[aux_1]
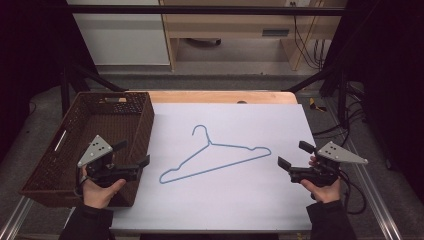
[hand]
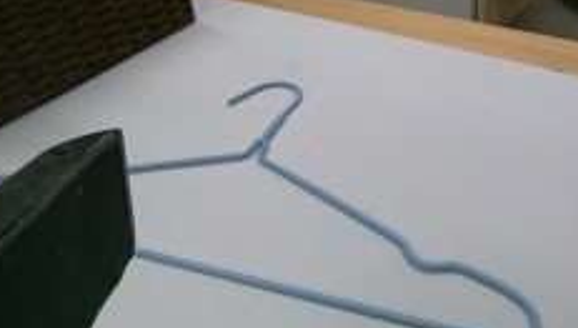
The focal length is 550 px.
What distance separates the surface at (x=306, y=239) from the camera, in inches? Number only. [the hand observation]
12.9
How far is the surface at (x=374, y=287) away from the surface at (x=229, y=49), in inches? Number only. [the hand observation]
12.7
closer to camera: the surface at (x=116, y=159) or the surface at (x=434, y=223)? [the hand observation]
surface at (x=116, y=159)
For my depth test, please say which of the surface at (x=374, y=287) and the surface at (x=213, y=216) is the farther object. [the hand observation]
surface at (x=213, y=216)
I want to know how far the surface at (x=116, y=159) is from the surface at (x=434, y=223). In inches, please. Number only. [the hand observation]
10.2
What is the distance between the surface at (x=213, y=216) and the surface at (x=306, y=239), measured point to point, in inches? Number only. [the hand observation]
2.6
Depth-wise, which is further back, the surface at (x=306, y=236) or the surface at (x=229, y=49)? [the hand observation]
surface at (x=229, y=49)
